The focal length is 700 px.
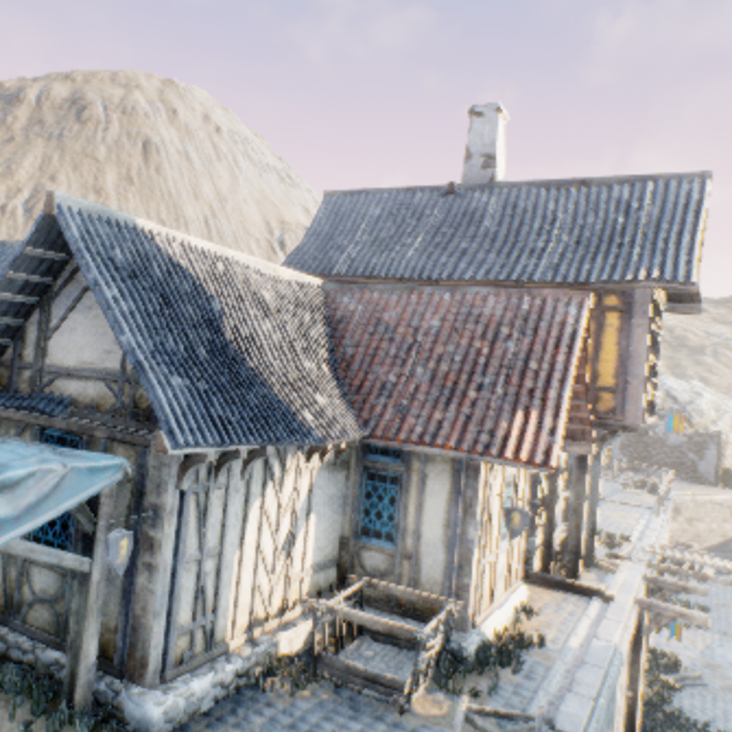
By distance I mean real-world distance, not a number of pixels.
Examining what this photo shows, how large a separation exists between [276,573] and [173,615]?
2564 millimetres

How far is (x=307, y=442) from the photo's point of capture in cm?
1044

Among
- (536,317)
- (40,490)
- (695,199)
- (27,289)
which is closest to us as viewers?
(40,490)

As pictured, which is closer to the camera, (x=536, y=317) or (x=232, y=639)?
(x=232, y=639)

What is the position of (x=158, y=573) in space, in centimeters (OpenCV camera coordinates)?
(-256, 253, 841)

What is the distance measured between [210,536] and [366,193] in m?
14.4

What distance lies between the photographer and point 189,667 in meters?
9.03

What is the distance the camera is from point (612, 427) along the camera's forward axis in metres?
17.2

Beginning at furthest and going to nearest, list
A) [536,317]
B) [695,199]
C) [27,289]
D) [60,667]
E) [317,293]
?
[695,199], [317,293], [536,317], [27,289], [60,667]

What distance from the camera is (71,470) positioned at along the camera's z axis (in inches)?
295

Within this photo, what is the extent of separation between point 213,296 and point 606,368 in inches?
378

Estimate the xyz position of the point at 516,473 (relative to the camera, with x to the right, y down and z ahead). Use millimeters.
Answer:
(2840, 2058, 14586)

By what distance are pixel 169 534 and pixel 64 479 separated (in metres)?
1.65

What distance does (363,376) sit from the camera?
13617mm

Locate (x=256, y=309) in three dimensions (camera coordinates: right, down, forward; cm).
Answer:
(-197, -102, 1218)

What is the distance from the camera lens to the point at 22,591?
9341 mm

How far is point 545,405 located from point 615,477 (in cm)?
3144

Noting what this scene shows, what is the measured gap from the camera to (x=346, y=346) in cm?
1429

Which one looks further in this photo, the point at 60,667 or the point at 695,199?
the point at 695,199

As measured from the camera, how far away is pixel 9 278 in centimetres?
914

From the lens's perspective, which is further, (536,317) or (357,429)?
(536,317)

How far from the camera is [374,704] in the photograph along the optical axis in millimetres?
9986

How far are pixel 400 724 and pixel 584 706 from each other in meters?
2.84
